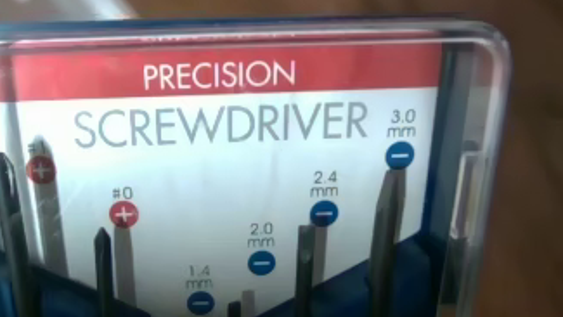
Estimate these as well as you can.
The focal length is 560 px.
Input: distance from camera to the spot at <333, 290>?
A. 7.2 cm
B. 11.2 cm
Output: A.
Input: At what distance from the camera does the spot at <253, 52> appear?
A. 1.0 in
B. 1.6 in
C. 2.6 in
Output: C.
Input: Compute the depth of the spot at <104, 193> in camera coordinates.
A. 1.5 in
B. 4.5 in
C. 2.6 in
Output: C.
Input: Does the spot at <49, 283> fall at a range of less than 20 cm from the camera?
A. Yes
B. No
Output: A.
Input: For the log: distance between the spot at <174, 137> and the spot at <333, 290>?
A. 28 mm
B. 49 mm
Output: A.
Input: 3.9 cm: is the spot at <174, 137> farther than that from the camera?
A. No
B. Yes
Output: B.
